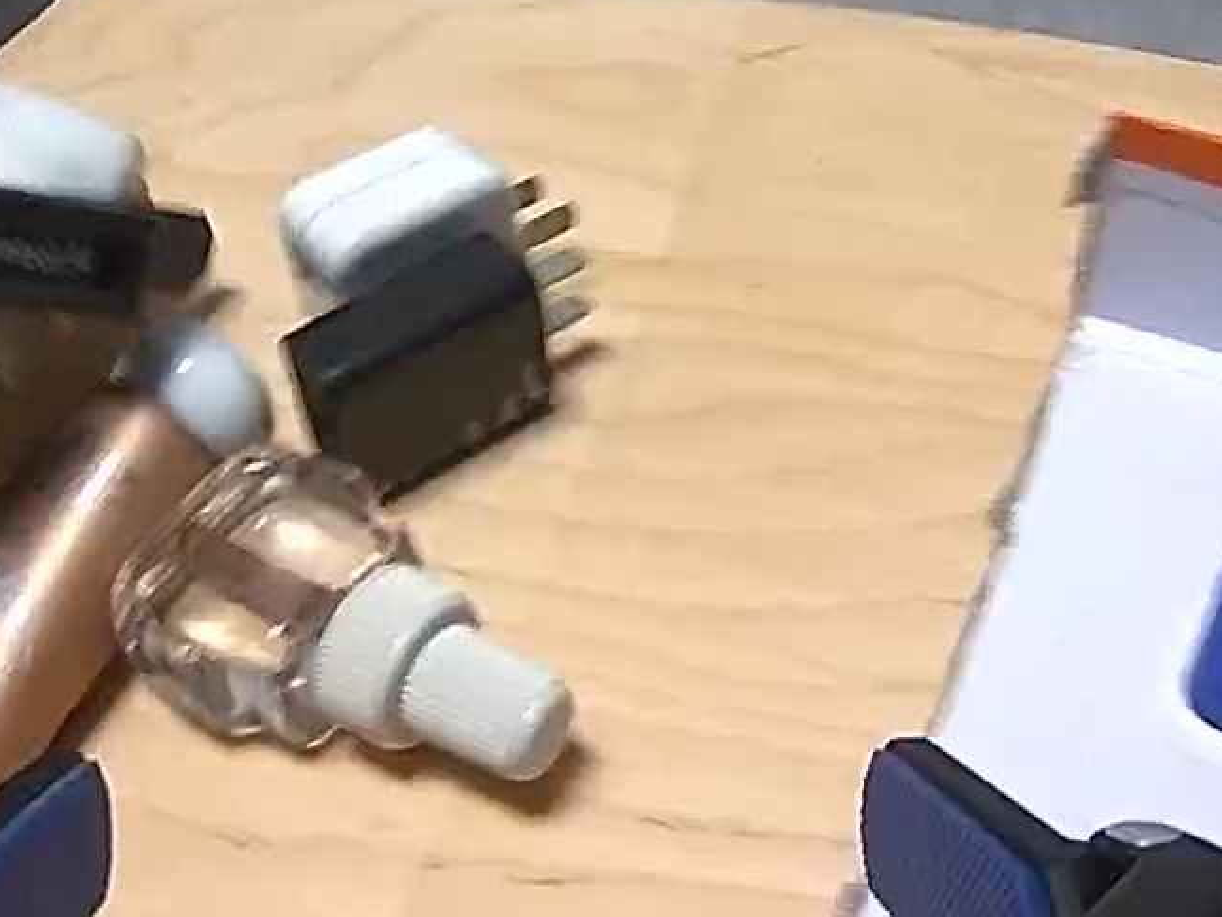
1. Quick check: is the black plug adapter less than 23 millimetres wide?
No.
2. Which side of the image should the black plug adapter move toward to become horizontally centred?
Right.
